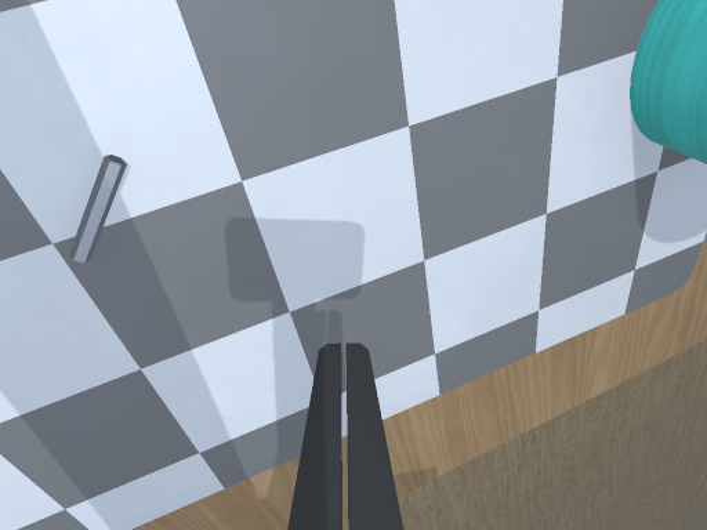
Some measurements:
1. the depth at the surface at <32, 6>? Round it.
I'd say 4 inches.
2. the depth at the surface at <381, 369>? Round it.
I'd say 9 inches.
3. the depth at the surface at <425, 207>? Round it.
I'd say 7 inches.
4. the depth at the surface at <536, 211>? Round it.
I'd say 8 inches.
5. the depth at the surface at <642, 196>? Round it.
I'd say 9 inches.
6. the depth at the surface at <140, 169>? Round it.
I'd say 5 inches.
